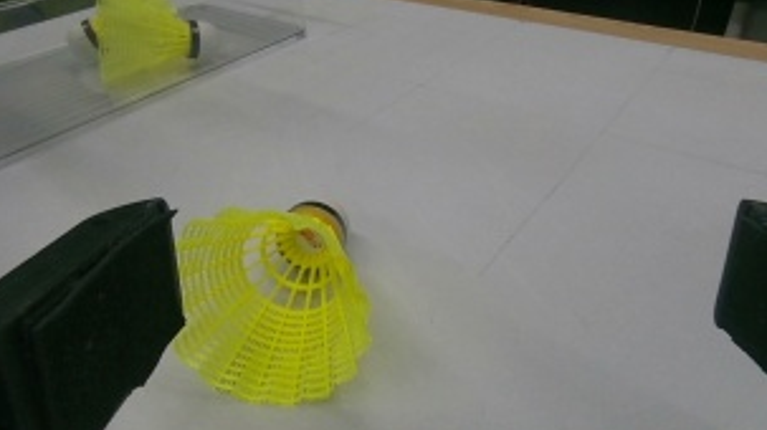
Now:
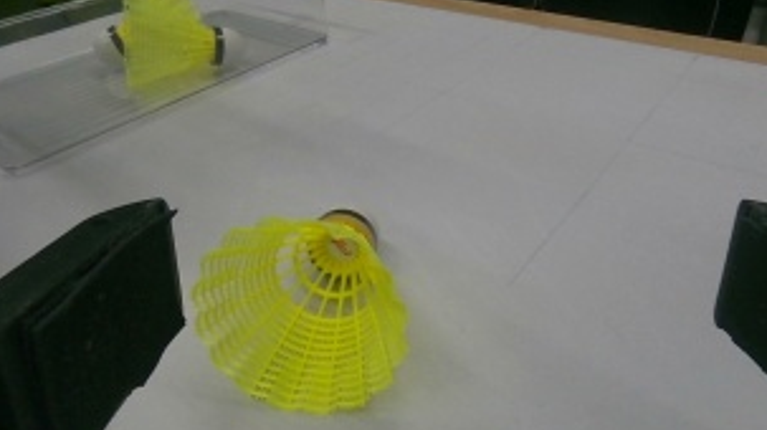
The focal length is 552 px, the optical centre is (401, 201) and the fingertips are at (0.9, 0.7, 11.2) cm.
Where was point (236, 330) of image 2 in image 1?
[201, 322]
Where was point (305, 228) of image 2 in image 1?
[271, 220]
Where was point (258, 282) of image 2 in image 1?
[224, 274]
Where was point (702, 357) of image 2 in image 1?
[678, 346]
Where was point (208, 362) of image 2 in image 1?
[173, 355]
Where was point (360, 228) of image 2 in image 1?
[329, 221]
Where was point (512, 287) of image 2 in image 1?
[482, 277]
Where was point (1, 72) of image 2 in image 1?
out of view
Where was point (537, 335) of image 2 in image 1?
[507, 325]
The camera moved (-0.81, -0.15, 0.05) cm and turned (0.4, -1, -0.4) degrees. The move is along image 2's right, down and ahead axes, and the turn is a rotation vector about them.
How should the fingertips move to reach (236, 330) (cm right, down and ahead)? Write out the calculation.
Match in image 1: (201, 322)
Lens distortion: small
Without the rotation = (201, 322) rotated by (-0.4, 1, 0.4) degrees = (211, 324)
Parallax in x = 211 − 236 = -25 px
Pixels from centre = 211 − 401 = -190 px
Depth = (focal length × move right − pixels from centre × move ahead) ÷ parallax = (552 × (-0.81) − (-190) × 0.05) ÷ (-25) = (-447.12 − (-9.5)) ÷ (-25) = -437.62 ÷ (-25) = 17.5 cm
Right of the camera = (x − centre x) × depth ÷ focal length = (236 − 401) × 17.5 ÷ 552 = -5.2 cm
Down from the camera = (y − centre y) × depth ÷ focal length = (330 − 201) × 17.5 ÷ 552 = 4.1 cm
Offset = (right, down, depth) − fingertips = (-5.2, 4.1, 17.5) − (0.9, 0.7, 11.2) = (-6.1, 3.4, 6.3) cm
If I closed now, would that point be between the fingertips? no
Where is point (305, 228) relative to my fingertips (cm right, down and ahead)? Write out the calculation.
Match in image 1: (271, 220)
Lens distortion: small
Without the rotation = (271, 220) rotated by (-0.4, 1, 0.4) degrees = (281, 223)
Parallax in x = 281 − 305 = -24 px
Pixels from centre = 281 − 401 = -120 px
Depth = (focal length × move right − pixels from centre × move ahead) ÷ parallax = (552 × (-0.81) − (-120) × 0.05) ÷ (-24) = (-447.12 − (-6)) ÷ (-24) = -441.12 ÷ (-24) = 18.4 cm
Right of the camera = (x − centre x) × depth ÷ focal length = (305 − 401) × 18.4 ÷ 552 = -3.2 cm
Down from the camera = (y − centre y) × depth ÷ focal length = (228 − 201) × 18.4 ÷ 552 = 0.9 cm
Offset = (right, down, depth) − fingertips = (-3.2, 0.9, 18.4) − (0.9, 0.7, 11.2) = (-4.1, 0.2, 7.2) cm
If I closed now, would that point be between the fingertips? no
